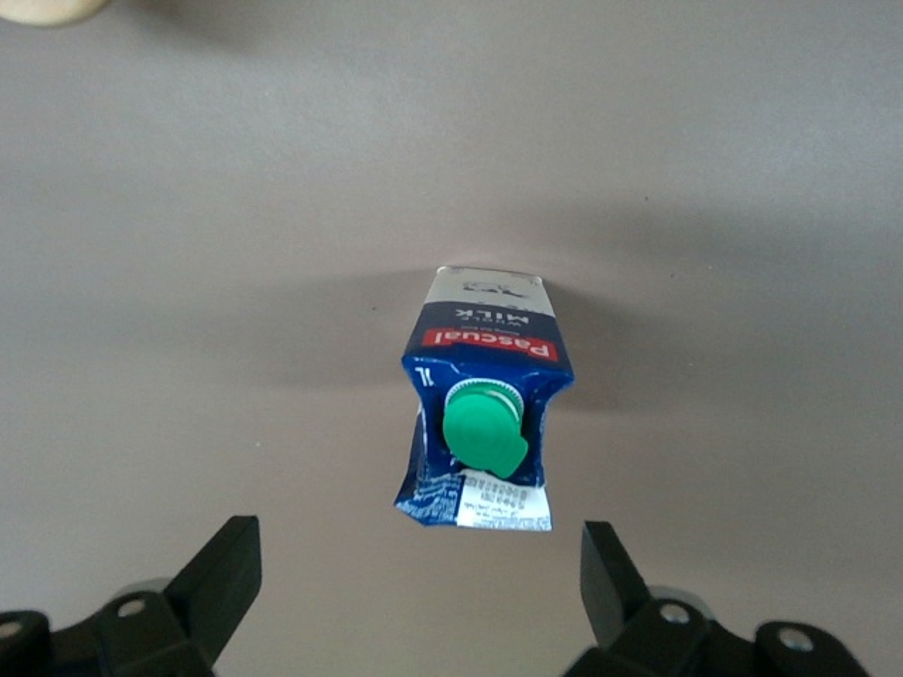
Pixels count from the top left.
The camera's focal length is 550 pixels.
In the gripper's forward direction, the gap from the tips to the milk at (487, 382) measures 5.7 centimeters.
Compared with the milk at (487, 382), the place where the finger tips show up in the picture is lower.
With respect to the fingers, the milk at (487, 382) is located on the right.
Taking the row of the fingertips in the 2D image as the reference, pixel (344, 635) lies below it.
